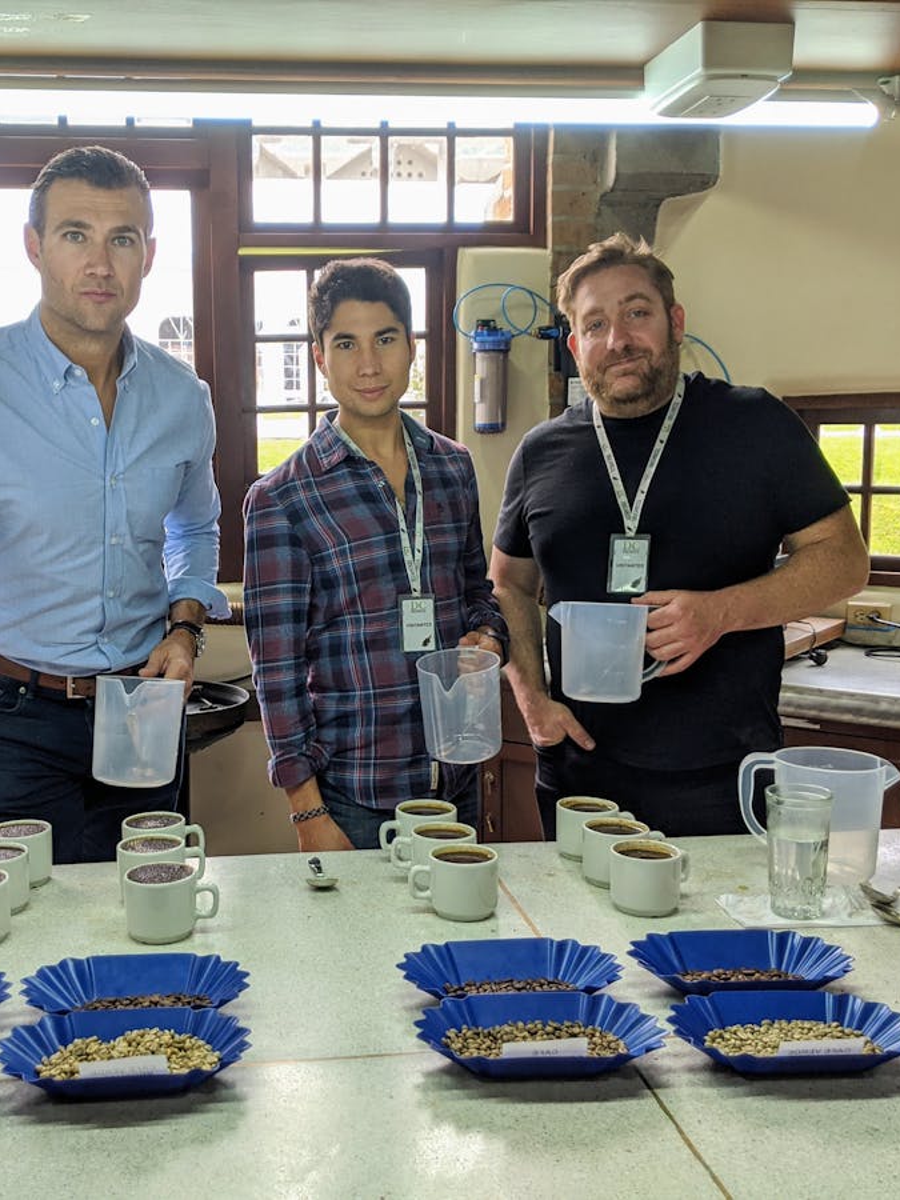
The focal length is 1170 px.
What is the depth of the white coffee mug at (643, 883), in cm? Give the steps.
Edge pixels: (648, 839), (648, 918)
True span ~ 10.5 cm
Span in the image = 918 - 839 = 79 px
Depth = focal length * true span / span in the image = 1170 * 10.5 / 79 = 155.5 cm
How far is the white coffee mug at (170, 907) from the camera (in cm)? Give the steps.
Edge pixels: (123, 901), (220, 901)
True span ~ 12.4 cm
Span in the image = 220 - 123 = 97 px
Depth = focal length * true span / span in the image = 1170 * 12.4 / 97 = 149.6 cm
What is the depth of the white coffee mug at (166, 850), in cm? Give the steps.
Edge pixels: (116, 860), (204, 850)
True span ~ 12.6 cm
Span in the image = sqrt((204 - 116)**2 + (860 - 850)**2) = 89 px
Depth = focal length * true span / span in the image = 1170 * 12.6 / 89 = 165.6 cm
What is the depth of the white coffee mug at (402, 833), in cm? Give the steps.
Edge pixels: (388, 858), (451, 803)
True span ~ 13.1 cm
Span in the image = sqrt((451 - 388)**2 + (858 - 803)**2) = 84 px
Depth = focal length * true span / span in the image = 1170 * 13.1 / 84 = 182.5 cm
